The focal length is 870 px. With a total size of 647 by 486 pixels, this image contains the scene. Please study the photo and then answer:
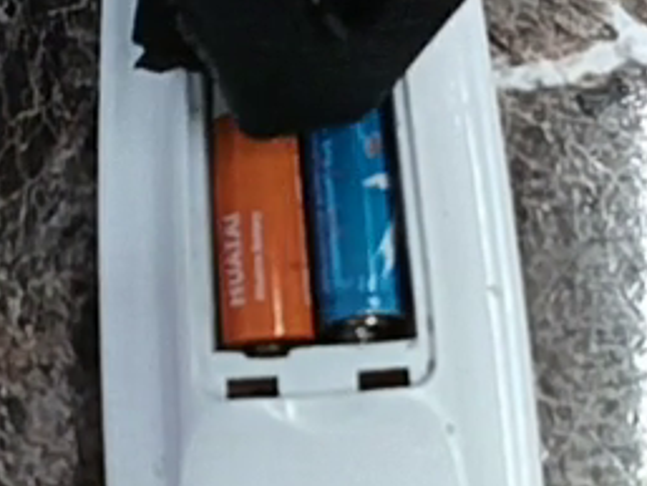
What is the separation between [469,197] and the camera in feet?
0.315

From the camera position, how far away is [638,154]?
0.385ft

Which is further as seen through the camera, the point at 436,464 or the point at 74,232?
the point at 74,232

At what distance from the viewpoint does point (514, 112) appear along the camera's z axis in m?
0.118

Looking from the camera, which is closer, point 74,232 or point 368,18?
point 368,18

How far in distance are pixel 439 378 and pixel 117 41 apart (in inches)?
2.18

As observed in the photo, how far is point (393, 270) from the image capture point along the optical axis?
0.093m

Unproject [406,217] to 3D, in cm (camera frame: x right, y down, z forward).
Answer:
(0.9, -0.3, 9.4)

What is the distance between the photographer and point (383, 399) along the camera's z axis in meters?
0.087

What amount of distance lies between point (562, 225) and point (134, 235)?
0.187 ft

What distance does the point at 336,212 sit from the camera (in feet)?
0.309

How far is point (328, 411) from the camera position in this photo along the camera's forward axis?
0.284ft

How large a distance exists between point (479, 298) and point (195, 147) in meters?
0.036

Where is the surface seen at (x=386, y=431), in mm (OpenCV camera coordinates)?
(6, 19, 86)

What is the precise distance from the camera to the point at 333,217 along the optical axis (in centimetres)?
9.4

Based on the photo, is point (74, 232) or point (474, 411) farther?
point (74, 232)

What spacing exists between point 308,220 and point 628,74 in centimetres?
5.8

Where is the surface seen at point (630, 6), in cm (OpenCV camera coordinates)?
(4.7, -3.6, 12.4)

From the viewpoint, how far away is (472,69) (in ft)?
0.332
